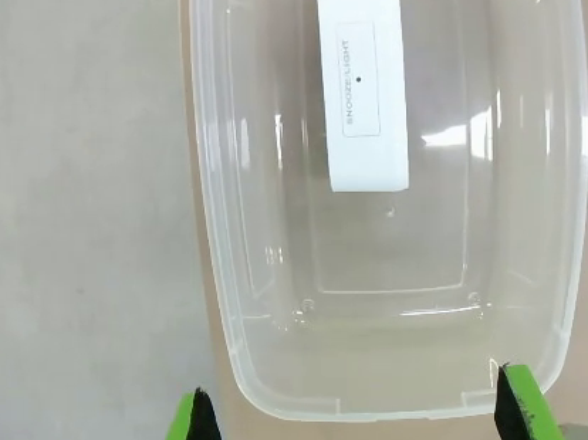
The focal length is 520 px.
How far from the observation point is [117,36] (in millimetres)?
1220

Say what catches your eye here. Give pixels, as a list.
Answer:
- clear plastic tub (206, 183)

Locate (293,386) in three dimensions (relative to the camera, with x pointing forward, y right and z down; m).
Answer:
(0.316, -0.001, 0.106)

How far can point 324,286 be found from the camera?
393 millimetres

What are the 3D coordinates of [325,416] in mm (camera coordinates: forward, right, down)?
(303, 19, 122)

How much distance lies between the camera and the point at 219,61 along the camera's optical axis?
0.280 metres

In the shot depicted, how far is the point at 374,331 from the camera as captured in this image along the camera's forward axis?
399mm

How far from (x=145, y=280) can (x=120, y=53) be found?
610 millimetres

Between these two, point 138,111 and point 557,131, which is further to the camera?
point 138,111

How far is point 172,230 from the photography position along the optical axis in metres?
1.323

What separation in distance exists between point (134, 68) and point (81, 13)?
227 mm

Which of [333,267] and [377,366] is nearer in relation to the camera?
[377,366]

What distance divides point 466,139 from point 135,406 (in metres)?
1.425

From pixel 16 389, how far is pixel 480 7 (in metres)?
1.786

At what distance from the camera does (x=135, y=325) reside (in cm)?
140.5

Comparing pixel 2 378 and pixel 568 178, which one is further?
pixel 2 378

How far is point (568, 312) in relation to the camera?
278mm

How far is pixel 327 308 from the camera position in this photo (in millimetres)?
397
